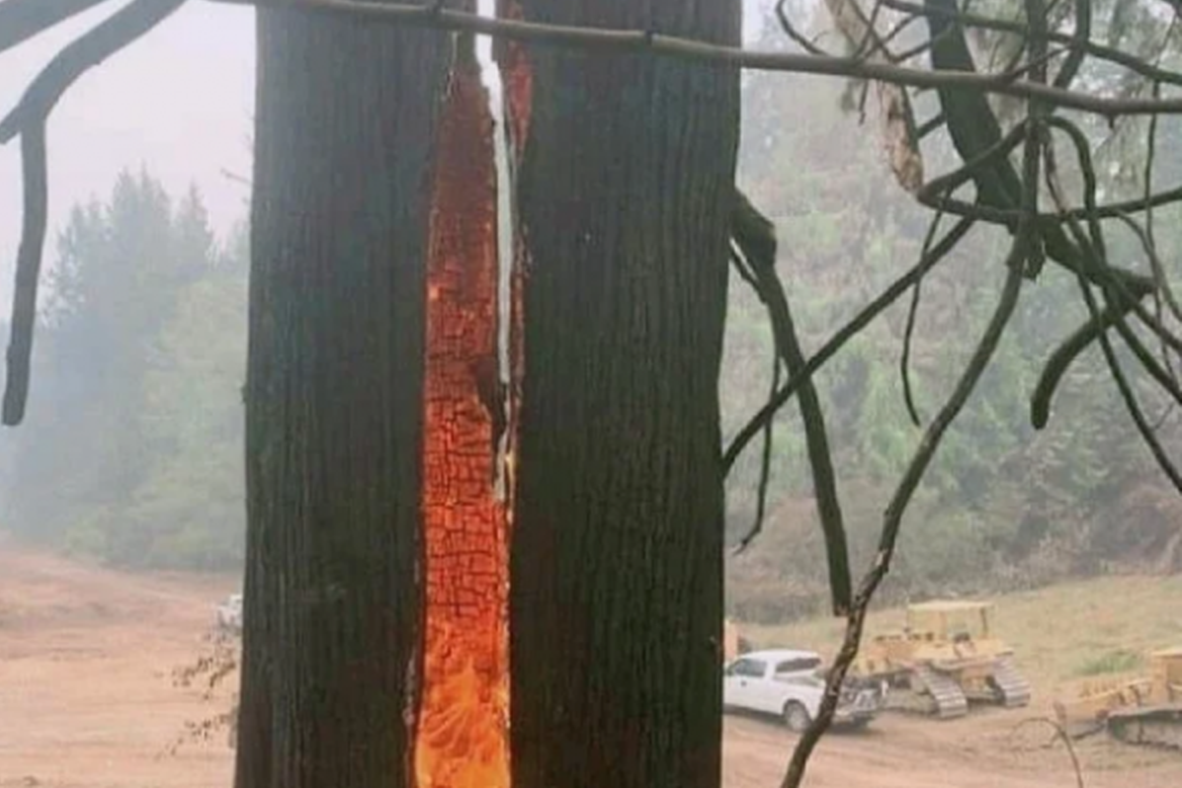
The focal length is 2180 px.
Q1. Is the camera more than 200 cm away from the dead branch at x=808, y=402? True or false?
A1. true

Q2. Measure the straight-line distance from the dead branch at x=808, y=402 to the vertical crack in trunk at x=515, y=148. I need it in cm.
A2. 95.5 cm

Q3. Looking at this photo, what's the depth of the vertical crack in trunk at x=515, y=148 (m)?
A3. 4.127 m

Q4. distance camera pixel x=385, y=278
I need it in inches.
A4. 161.0 in

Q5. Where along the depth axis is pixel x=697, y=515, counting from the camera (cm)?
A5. 410.0 cm

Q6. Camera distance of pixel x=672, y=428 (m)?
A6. 4.075 m

